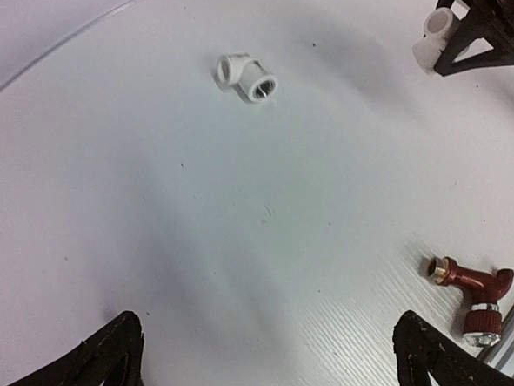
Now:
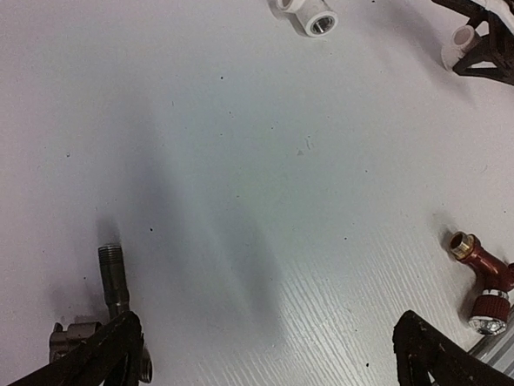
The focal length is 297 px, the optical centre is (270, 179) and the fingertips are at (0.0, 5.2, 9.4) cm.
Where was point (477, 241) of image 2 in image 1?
[453, 262]
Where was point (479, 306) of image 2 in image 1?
[469, 322]
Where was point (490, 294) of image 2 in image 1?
[478, 309]
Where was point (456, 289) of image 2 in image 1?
[443, 312]
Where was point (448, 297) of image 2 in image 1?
[436, 321]
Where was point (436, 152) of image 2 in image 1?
[398, 184]
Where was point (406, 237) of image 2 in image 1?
[380, 275]
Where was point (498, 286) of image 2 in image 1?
[487, 298]
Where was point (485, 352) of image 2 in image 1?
[488, 360]
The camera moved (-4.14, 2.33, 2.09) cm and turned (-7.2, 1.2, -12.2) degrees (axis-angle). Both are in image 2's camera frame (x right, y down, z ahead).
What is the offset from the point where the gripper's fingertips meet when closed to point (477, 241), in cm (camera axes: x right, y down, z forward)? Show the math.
In image 1: (453, 262)
Lens distortion: too large to triangulate
Depth by eye ≈ 21.5 cm
Right of the camera ≈ 18.4 cm
Down from the camera ≈ 5.5 cm
Offset = (right, down, depth) - fingertips = (18.4, 5.5, 21.5) - (0.0, 5.2, 9.4) = (18.4, 0.3, 12.1) cm
Between the fingers? no
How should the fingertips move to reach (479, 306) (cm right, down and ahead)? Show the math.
In image 1: (469, 322)
Lens distortion: too large to triangulate
Depth by eye ≈ 20.3 cm
Right of the camera ≈ 18.7 cm
Down from the camera ≈ 11.3 cm
Offset = (right, down, depth) - fingertips = (18.7, 11.3, 20.3) - (0.0, 5.2, 9.4) = (18.7, 6.1, 10.9) cm
Between the fingers? no
